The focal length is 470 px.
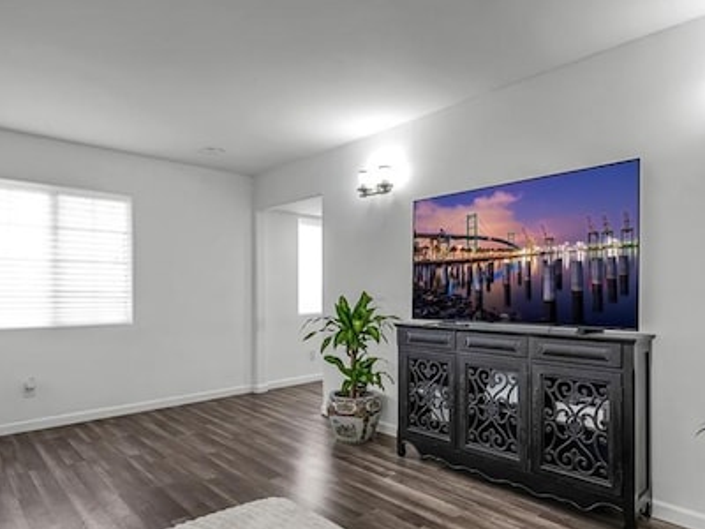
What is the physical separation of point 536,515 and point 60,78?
404 cm

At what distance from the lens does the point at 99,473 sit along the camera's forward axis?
3.26 m

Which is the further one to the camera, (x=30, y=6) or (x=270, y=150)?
(x=270, y=150)

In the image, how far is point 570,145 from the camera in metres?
2.87

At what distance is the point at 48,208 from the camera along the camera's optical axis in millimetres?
4602

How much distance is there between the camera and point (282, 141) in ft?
15.0

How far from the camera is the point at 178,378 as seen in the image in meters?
5.24

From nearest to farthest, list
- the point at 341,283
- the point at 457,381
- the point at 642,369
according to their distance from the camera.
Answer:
the point at 642,369, the point at 457,381, the point at 341,283

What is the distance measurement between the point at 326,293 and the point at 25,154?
298cm

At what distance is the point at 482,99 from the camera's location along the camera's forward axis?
3399 mm

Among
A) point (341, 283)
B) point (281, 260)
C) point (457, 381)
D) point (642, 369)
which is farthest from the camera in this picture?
point (281, 260)

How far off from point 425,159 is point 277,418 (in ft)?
9.27

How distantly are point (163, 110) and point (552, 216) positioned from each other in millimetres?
3033

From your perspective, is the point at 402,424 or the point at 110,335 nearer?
the point at 402,424

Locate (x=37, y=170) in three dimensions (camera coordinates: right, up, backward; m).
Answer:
(-2.85, 0.84, -4.50)

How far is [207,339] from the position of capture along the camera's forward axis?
18.0 feet

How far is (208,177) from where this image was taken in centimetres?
557

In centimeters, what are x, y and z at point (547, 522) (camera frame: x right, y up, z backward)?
(105, -139, -239)

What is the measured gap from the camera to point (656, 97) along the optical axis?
250cm

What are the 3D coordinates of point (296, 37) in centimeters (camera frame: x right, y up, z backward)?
(-30, 127, -273)

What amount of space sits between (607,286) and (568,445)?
926mm

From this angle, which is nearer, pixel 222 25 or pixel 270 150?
pixel 222 25

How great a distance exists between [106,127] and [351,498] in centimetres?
367
